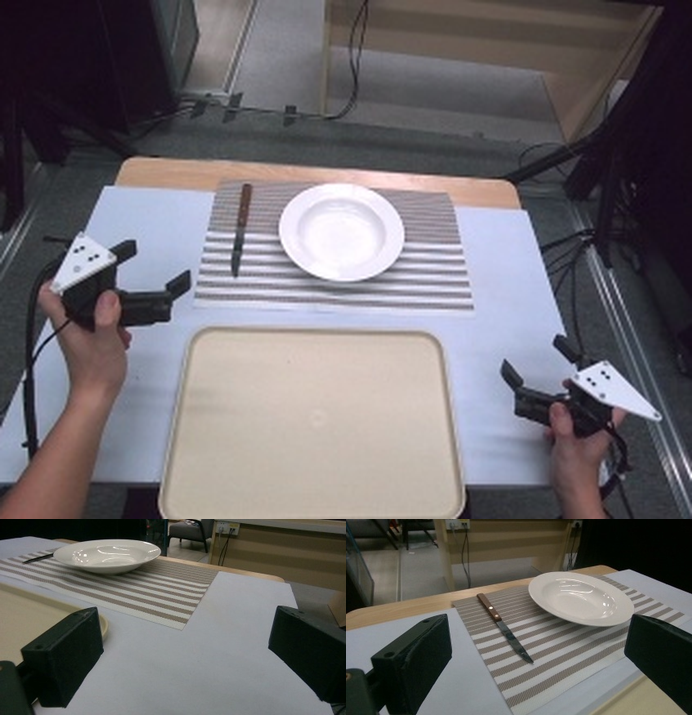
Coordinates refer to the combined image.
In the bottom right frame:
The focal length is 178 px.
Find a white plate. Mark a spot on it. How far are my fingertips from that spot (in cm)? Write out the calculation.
Where the fingertips would meet: pixel (534, 620), depth ≈ 11.2 cm
White plate: pixel (580, 597), depth ≈ 41.4 cm
Ahead = object depth - fingertip depth = 41.4 - 11.2 = 30.2 cm
Right of the fingertips ≈ 13.4 cm
Down from the fingertips ≈ -4.7 cm
Distance = √(ahead² + right² + down²) = √(30.2² + 13.4² + (-4.7)²) = 33.4 cm
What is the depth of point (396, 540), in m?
2.755
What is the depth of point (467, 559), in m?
1.464
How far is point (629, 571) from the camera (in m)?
0.596
